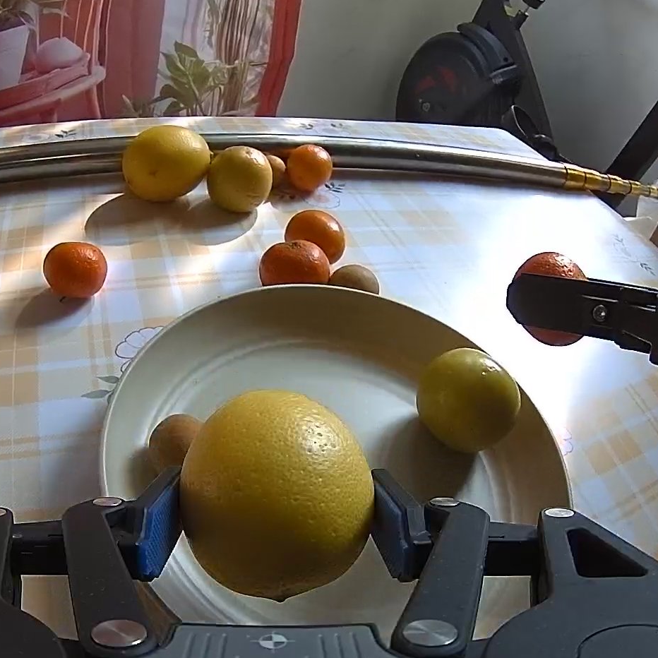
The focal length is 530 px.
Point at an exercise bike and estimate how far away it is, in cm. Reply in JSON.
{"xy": [482, 66], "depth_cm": 106.9}
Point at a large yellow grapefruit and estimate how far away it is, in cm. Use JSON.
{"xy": [277, 500], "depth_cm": 11.2}
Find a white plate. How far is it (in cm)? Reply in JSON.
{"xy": [284, 335], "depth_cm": 25.6}
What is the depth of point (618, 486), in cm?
23.0
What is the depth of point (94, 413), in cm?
22.0
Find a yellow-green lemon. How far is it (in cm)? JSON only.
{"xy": [469, 399], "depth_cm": 20.8}
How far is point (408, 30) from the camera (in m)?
1.330
